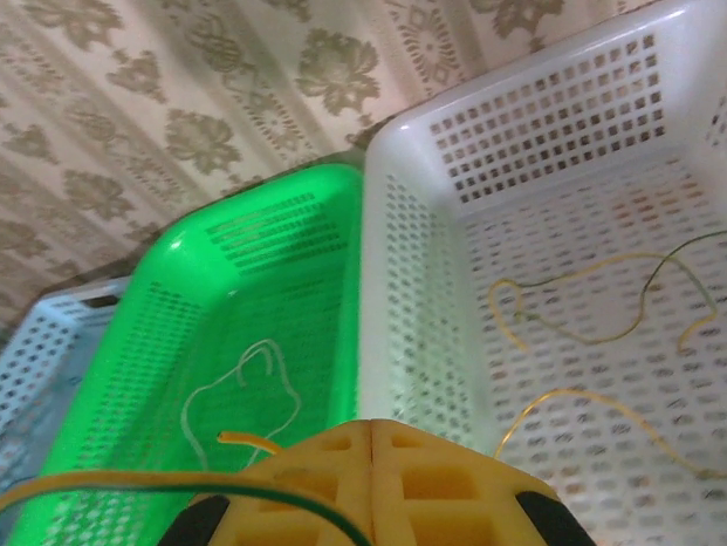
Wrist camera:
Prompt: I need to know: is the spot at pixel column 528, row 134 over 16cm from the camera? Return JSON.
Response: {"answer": true}

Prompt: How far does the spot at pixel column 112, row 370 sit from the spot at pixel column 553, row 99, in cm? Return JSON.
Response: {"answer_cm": 42.6}

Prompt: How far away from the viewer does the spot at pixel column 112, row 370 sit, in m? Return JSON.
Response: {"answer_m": 0.398}

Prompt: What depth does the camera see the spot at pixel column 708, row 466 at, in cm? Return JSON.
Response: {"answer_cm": 23.3}

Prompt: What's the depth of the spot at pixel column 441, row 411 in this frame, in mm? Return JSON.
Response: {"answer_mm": 275}

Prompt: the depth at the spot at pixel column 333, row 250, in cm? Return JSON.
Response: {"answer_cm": 45.3}

